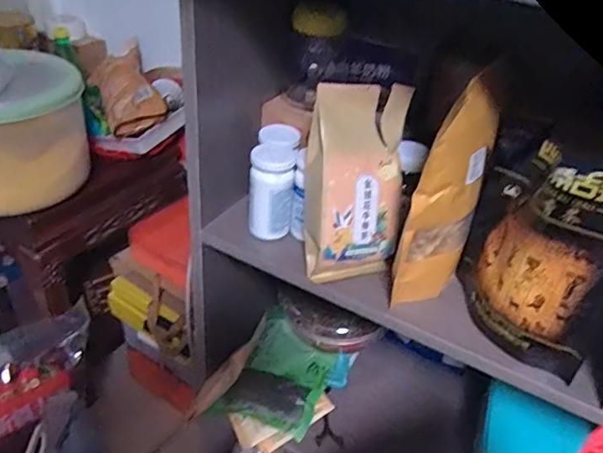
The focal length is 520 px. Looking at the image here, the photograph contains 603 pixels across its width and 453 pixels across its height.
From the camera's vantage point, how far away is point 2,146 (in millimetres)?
1106

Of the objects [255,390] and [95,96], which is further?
[95,96]

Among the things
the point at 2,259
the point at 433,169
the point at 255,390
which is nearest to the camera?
the point at 433,169

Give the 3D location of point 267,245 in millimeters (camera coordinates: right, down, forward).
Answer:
(-42, 23, 643)

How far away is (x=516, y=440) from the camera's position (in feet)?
2.153

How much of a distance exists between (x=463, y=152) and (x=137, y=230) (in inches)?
32.89

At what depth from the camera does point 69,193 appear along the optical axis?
3.204ft

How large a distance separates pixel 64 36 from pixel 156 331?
646 millimetres

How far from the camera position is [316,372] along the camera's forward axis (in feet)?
2.592

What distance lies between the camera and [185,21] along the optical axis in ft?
1.611

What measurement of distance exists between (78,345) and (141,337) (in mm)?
144

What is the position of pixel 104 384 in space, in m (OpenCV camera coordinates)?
(-0.495, 0.396, 1.302)

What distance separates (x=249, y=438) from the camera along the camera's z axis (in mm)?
749

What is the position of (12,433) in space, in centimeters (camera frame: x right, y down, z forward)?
(-54.1, 38.6, 96.9)

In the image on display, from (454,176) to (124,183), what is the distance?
77.7 cm

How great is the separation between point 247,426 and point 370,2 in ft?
1.955

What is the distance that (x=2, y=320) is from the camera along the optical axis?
1.242 meters

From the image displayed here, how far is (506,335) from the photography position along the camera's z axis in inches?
19.88

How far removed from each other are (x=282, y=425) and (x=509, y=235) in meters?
0.437

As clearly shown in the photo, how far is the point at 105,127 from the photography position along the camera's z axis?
1.086 m

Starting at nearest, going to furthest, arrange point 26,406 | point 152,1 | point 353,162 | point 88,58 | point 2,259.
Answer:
point 353,162
point 26,406
point 88,58
point 2,259
point 152,1

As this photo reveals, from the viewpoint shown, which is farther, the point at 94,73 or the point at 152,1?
the point at 152,1

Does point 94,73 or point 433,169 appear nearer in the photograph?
point 433,169
